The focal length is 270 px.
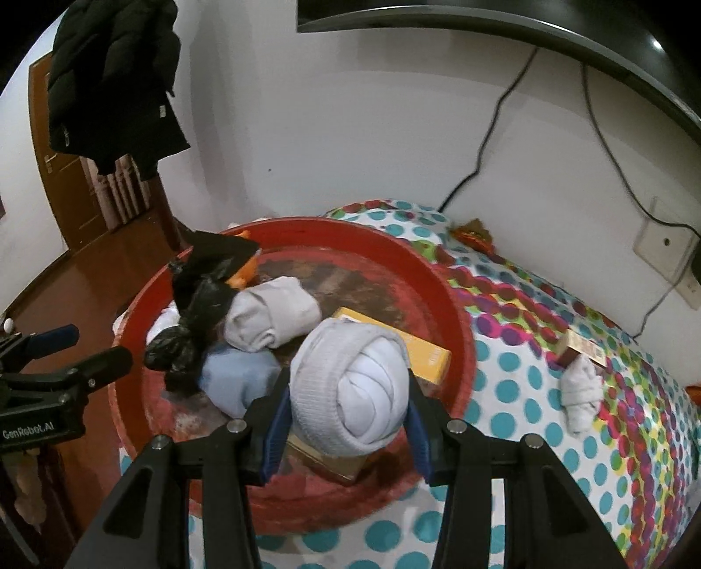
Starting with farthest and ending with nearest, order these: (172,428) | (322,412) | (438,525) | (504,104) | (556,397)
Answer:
(504,104) → (556,397) → (172,428) → (438,525) → (322,412)

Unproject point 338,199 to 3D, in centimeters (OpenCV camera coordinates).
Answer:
(-1.4, -20.8, 51.7)

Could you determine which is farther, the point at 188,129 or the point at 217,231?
the point at 217,231

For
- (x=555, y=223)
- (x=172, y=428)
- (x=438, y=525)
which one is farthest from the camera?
(x=555, y=223)

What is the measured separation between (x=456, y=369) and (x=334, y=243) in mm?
215

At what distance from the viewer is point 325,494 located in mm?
147

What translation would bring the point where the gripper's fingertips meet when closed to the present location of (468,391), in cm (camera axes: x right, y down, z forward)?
(8.4, 2.5, 3.5)

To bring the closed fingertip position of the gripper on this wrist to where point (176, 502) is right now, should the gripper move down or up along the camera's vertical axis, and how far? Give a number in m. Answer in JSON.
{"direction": "down", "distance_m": 0.018}

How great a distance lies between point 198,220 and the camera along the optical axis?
1.190 meters

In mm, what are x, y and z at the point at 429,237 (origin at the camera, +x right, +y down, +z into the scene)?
(108, -83, 328)

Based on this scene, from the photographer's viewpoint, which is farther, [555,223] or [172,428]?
[555,223]

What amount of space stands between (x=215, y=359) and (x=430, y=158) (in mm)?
377

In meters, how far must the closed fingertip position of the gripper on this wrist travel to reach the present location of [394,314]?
0.146

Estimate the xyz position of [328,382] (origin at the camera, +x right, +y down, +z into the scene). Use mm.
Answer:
(-6, 27, 88)

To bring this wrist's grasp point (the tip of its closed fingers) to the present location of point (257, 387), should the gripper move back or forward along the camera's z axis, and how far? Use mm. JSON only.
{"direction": "forward", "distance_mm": 30}

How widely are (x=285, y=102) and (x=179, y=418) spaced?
1.914 feet

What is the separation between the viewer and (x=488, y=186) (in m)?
0.309

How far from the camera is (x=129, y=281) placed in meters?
1.214

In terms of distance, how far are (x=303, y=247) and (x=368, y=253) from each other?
85 millimetres

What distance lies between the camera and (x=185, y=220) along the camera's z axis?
1370 mm

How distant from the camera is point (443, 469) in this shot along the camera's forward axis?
0.198 ft

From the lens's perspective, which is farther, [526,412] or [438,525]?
[526,412]

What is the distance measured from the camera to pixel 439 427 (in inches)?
2.88

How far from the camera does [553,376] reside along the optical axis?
0.678 feet

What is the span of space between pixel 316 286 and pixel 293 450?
6.82 inches

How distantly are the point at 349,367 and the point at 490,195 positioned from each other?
1.135ft

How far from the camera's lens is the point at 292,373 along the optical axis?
10.0 cm
